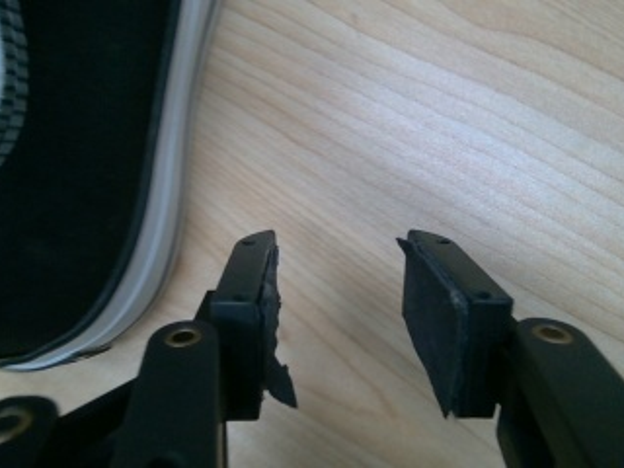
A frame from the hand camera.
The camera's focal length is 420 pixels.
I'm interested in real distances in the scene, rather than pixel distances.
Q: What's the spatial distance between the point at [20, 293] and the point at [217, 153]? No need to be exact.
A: 7 cm
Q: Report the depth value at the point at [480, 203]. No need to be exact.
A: 14 cm
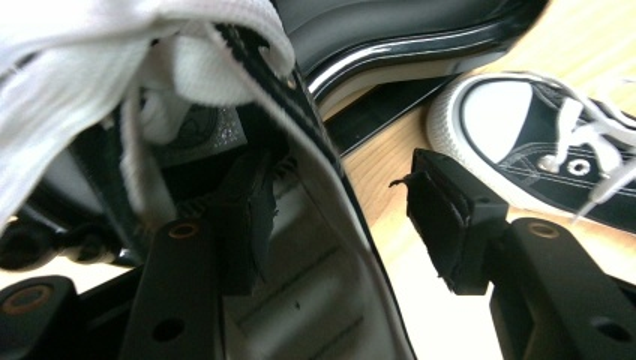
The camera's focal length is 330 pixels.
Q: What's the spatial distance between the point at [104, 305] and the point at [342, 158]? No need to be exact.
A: 20 cm
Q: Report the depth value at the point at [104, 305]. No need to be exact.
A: 7 cm
